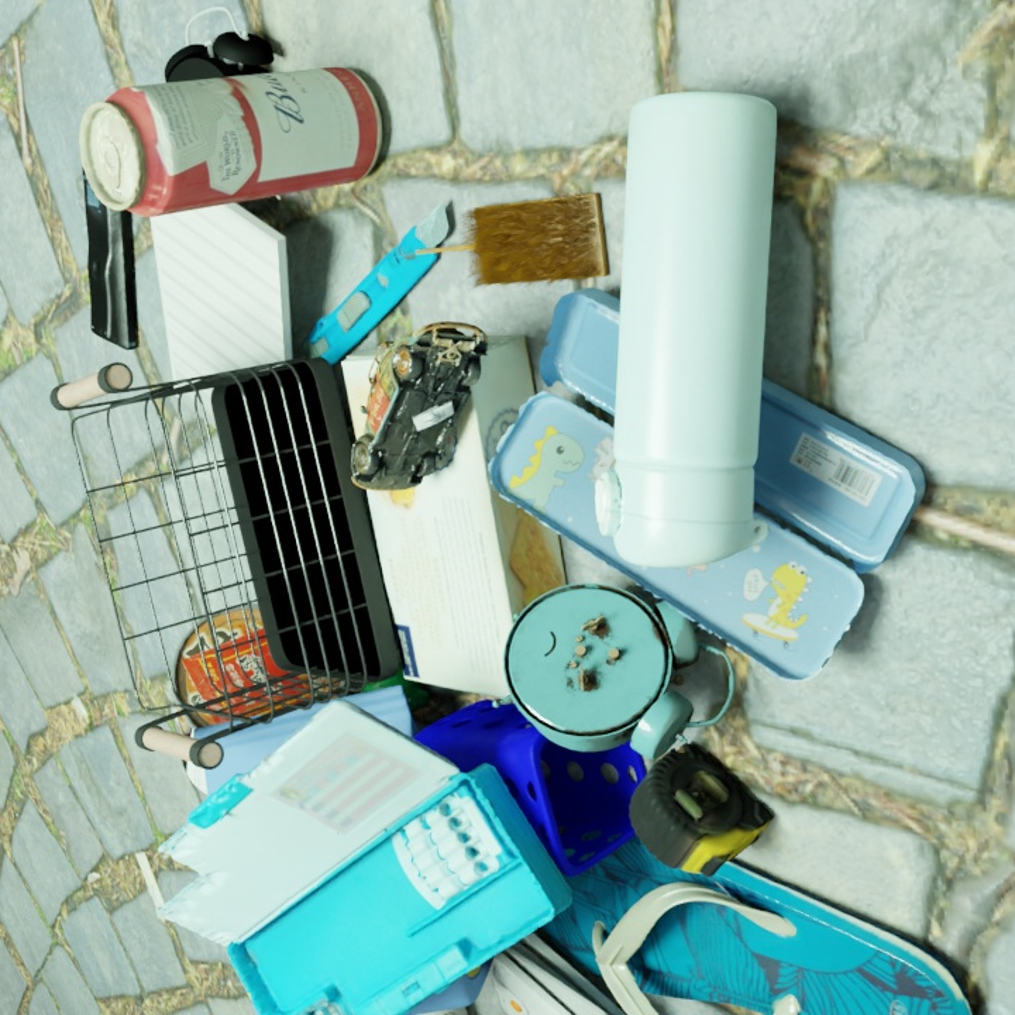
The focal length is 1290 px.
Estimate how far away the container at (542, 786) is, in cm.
77.6
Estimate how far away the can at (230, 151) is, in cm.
71.9
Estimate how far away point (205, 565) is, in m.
0.75
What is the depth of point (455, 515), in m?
0.74
